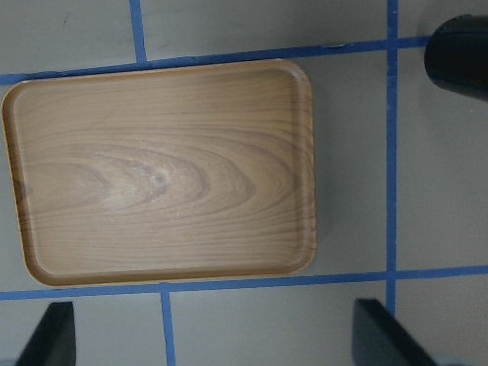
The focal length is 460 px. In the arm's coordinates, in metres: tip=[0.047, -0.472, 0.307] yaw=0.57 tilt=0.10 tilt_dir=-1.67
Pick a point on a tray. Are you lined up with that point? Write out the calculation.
Tray: pixel (167, 175)
Spot straight below the gripper: (207, 147)
Gap right in the picture ≈ -0.041 m
Gap up in the picture ≈ -0.029 m
Picture right, in the arm's axes = (cos(yaw), sin(yaw)) = (cos(0.57), sin(0.57)) = (0.842, 0.540)
Picture up, in the arm's axes = (-sin(yaw), cos(yaw)) = (-0.540, 0.842)
Move = gap right * picture right + gap up * picture up = -0.041 * (0.842, 0.540) + (-0.029) * (-0.540, 0.842) = (-0.019, -0.047) m
New position = tip + move = (0.047, -0.472) + (-0.019, -0.047) = (0.028, -0.519) m
Length of the move = sqrt((-0.019)^2 + (-0.047)^2) = 0.051 m
Lined up (within 0.02 m)? 0.051 >= 0.02, so no
